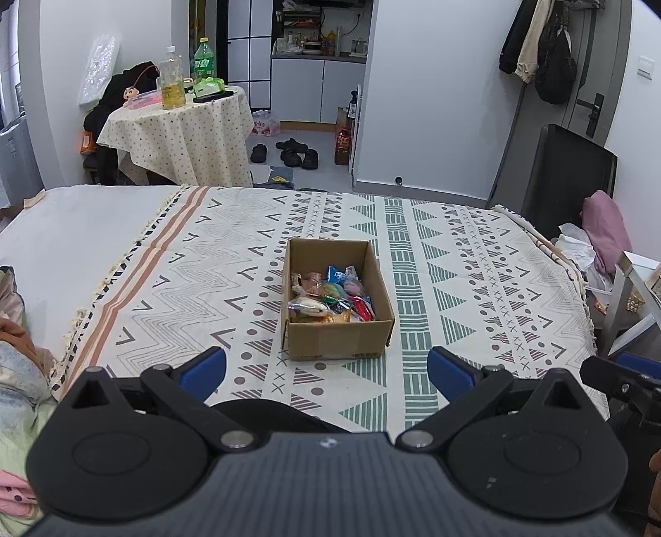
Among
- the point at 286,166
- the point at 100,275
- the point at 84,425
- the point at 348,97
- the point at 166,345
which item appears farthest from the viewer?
the point at 348,97

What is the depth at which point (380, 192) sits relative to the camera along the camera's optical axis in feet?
5.982

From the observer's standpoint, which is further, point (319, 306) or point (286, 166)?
point (286, 166)

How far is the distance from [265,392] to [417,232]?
0.542 meters

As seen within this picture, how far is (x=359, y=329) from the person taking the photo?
0.415 m

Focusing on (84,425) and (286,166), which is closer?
(84,425)

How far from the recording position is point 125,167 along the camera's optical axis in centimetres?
112.8

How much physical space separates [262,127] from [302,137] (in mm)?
373

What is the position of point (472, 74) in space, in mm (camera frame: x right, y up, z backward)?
(796, 1102, -1280)

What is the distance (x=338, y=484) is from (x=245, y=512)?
0.018 metres

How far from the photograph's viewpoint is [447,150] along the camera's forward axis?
1.623 meters

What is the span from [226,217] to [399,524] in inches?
31.87

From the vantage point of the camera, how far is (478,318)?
0.552 metres

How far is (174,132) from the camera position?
81.9cm

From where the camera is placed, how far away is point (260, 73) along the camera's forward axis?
8.846 feet

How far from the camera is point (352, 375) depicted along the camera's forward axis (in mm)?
457

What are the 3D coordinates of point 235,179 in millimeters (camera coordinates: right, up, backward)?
(-346, 361, -1081)

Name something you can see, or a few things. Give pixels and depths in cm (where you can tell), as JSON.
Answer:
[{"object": "round table", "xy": [181, 123], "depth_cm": 81.9}, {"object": "open cardboard box", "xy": [337, 338], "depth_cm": 42.3}, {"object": "black headboard", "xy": [569, 177], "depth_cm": 72.8}, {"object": "pink pillow", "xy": [607, 231]}, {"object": "patterned bedspread", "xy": [474, 289], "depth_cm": 61.7}]
